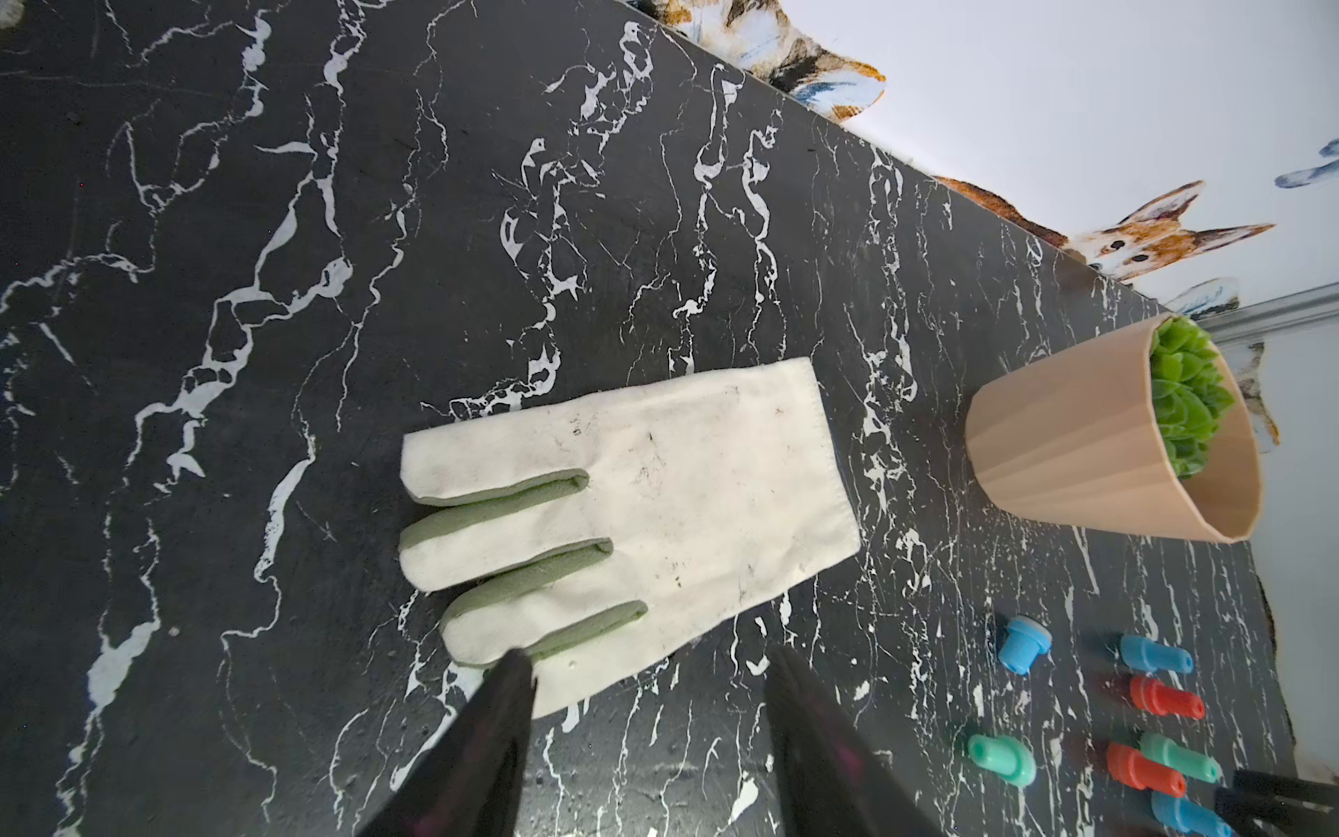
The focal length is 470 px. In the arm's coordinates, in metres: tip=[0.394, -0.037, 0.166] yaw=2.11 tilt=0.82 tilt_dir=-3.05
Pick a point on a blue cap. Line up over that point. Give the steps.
Blue cap: at (1029, 637)
Going straight down, the gripper lands at: (530, 597)
Offset right in the picture ~ 0.361 m
Offset up in the picture ~ -0.045 m
Picture right, in the arm's axes = (cos(yaw), sin(yaw)) = (cos(2.11), sin(2.11)) = (-0.513, 0.858)
Picture up, in the arm's axes = (-sin(yaw), cos(yaw)) = (-0.858, -0.513)
Move = offset right * picture right + offset up * picture up = 0.361 * (-0.513, 0.858) + (-0.045) * (-0.858, -0.513) = (-0.147, 0.333) m
Goal = tip + move = (0.394, -0.037) + (-0.147, 0.333) = (0.247, 0.296) m
Distance to move = sqrt((-0.147)**2 + 0.333**2) = 0.364 m
Already lined up (within 0.02 m)? 0.364 >= 0.02, so no
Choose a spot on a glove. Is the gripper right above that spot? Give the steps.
Glove: at (644, 510)
Going straight down, the gripper lands at: (530, 597)
Offset right in the picture ~ 0.058 m
Offset up in the picture ~ 0.038 m
Picture right, in the arm's axes = (cos(yaw), sin(yaw)) = (cos(2.11), sin(2.11)) = (-0.513, 0.858)
Picture up, in the arm's axes = (-sin(yaw), cos(yaw)) = (-0.858, -0.513)
Move = offset right * picture right + offset up * picture up = 0.058 * (-0.513, 0.858) + 0.038 * (-0.858, -0.513) = (-0.062, 0.030) m
Goal = tip + move = (0.394, -0.037) + (-0.062, 0.030) = (0.332, -0.007) m
Distance to move = sqrt((-0.062)**2 + 0.030**2) = 0.069 m
Lined up (within 0.02 m)? 0.069 >= 0.02, so no
